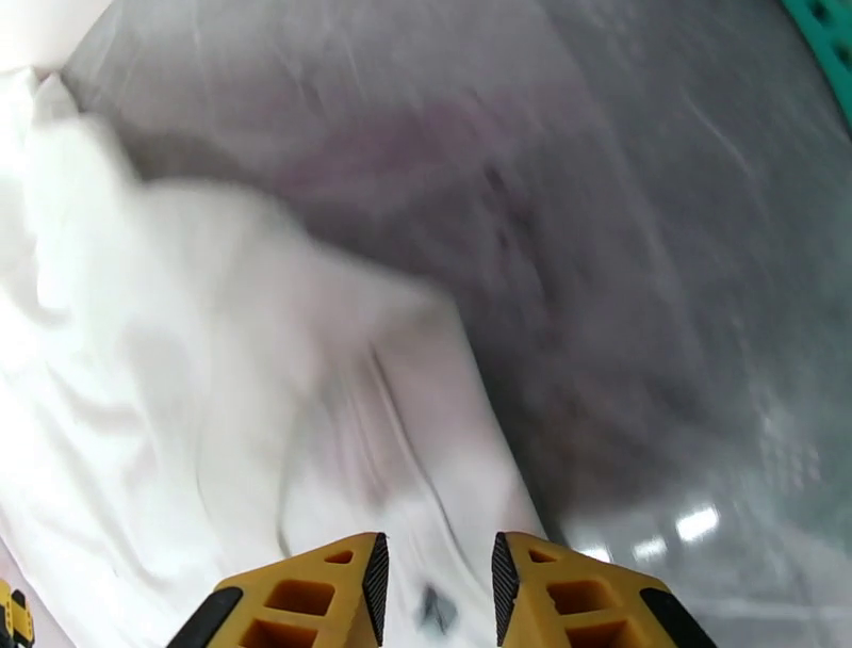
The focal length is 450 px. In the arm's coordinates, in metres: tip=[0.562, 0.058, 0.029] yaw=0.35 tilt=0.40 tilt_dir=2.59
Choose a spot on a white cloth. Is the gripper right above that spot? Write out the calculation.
White cloth: at (229, 397)
Where the gripper would land: (462, 518)
Error right in the picture ≈ -0.066 m
Error up in the picture ≈ 0.025 m
Picture right, in the arm's axes = (cos(yaw), sin(yaw)) = (cos(0.35), sin(0.35)) = (0.939, 0.343)
Picture up, in the arm's axes = (-sin(yaw), cos(yaw)) = (-0.343, 0.939)
Move = error right · picture right + error up · picture up = -0.066 · (0.939, 0.343) + 0.025 · (-0.343, 0.939) = (-0.071, 0.001) m
Goal = tip + move = (0.562, 0.058) + (-0.071, 0.001) = (0.491, 0.059) m
Length of the move = √((-0.071)² + 0.001²) = 0.071 m
Lined up (within 0.02 m)? 0.071 ≥ 0.02, so no
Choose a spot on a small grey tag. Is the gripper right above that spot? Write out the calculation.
Small grey tag: at (439, 613)
Where the gripper would land: (462, 518)
Error right in the picture ≈ -0.006 m
Error up in the picture ≈ -0.038 m
Picture right, in the arm's axes = (cos(yaw), sin(yaw)) = (cos(0.35), sin(0.35)) = (0.939, 0.343)
Picture up, in the arm's axes = (-sin(yaw), cos(yaw)) = (-0.343, 0.939)
Move = error right · picture right + error up · picture up = -0.006 · (0.939, 0.343) + (-0.038) · (-0.343, 0.939) = (0.007, -0.038) m
Goal = tip + move = (0.562, 0.058) + (0.007, -0.038) = (0.569, 0.020) m
Length of the move = √(0.007² + (-0.038)²) = 0.039 m
Lined up (within 0.02 m)? 0.039 ≥ 0.02, so no
